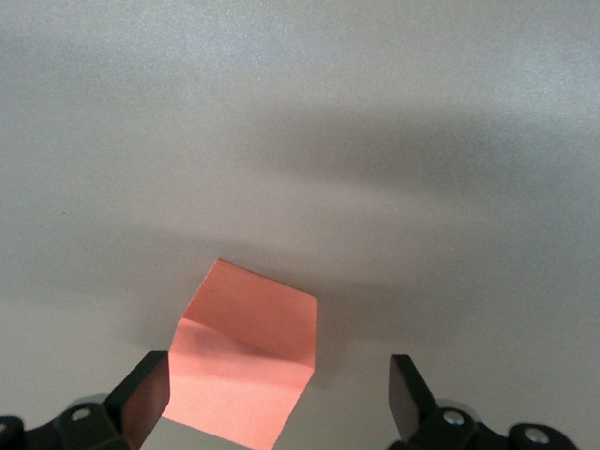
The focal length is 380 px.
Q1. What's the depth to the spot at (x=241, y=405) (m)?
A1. 0.17 m

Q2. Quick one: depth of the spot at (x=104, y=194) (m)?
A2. 0.20 m

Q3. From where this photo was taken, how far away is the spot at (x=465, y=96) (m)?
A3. 0.18 m

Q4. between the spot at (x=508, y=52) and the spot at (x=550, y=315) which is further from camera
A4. The spot at (x=550, y=315)

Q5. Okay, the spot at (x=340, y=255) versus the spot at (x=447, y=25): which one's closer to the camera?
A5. The spot at (x=447, y=25)

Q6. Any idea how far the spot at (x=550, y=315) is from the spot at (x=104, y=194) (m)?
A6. 0.26 m

